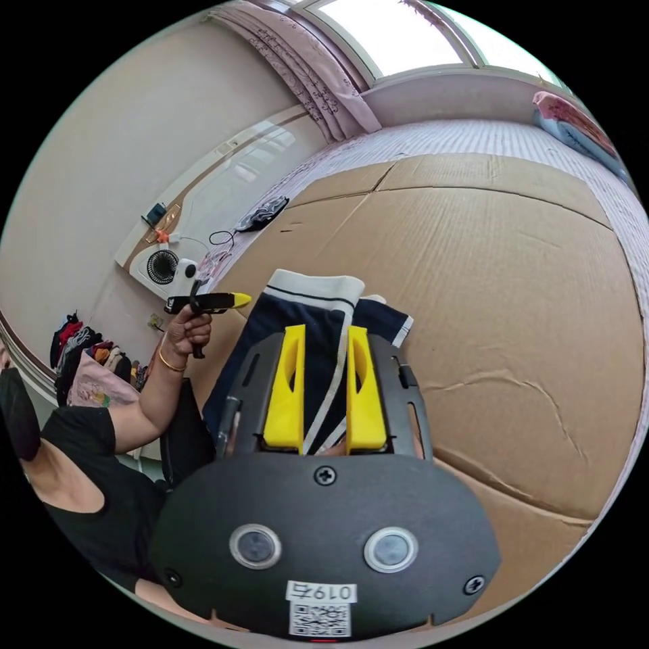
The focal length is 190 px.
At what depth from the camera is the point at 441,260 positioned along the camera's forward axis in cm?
35.4

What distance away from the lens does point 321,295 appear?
0.387 metres

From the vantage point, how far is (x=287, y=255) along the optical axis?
74.1 centimetres

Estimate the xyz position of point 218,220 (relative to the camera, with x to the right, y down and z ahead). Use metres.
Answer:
(-1.065, -1.104, 1.556)

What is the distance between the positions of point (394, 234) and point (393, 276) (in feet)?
0.542

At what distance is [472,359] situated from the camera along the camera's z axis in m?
0.242

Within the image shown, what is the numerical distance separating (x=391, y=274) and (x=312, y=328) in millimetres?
220

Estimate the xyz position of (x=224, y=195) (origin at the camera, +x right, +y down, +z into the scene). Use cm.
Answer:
(-103.2, -138.6, 150.6)

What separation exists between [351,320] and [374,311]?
0.044m

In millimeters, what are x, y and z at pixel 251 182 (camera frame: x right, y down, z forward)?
(-793, -1606, 1627)

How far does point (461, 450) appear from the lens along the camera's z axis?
7.52 inches

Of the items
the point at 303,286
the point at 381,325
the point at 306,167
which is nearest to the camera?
the point at 381,325

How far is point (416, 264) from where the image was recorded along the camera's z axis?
15.21 inches

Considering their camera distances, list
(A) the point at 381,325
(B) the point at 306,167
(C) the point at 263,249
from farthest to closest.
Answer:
1. (B) the point at 306,167
2. (C) the point at 263,249
3. (A) the point at 381,325

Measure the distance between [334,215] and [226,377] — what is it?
0.735 metres

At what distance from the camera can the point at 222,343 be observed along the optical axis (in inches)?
26.48

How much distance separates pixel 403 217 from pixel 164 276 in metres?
1.658

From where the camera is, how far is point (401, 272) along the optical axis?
1.301 ft

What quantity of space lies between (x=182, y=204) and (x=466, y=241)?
86.82 inches

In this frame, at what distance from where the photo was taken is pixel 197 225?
4.733 feet

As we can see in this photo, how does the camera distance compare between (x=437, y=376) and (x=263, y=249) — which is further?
(x=263, y=249)

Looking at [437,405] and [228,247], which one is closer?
[437,405]

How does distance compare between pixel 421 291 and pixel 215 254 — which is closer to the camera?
pixel 421 291
